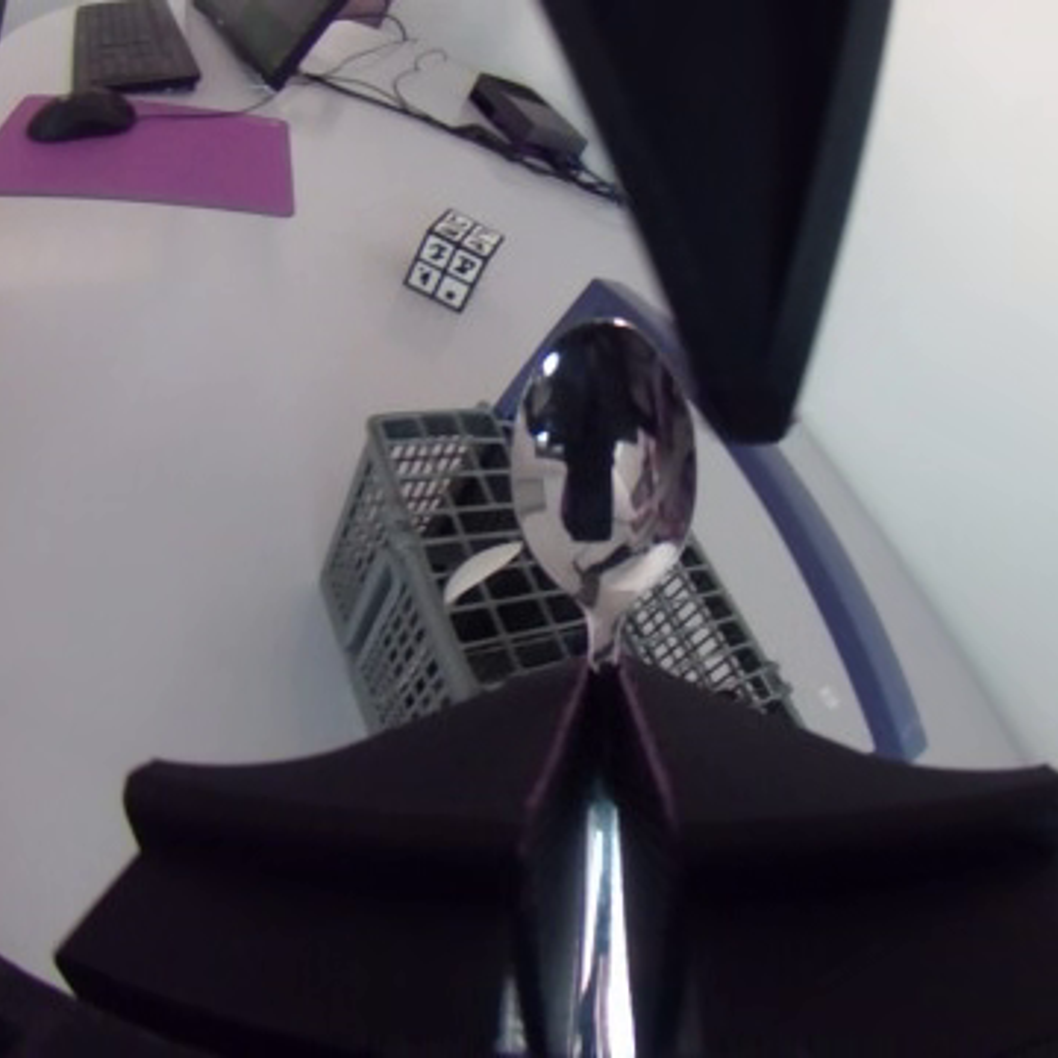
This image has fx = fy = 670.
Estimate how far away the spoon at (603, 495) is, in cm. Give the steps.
Actual size ~ 2.6 cm
Edges: (515, 495), (692, 495)
Size in the image = 692 - 515 = 177 px
Depth = focal length * actual size / size in the image = 670 * 2.6 / 177 = 9.8 cm
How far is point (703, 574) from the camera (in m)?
0.315
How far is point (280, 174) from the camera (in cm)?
56.6
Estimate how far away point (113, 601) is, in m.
0.259
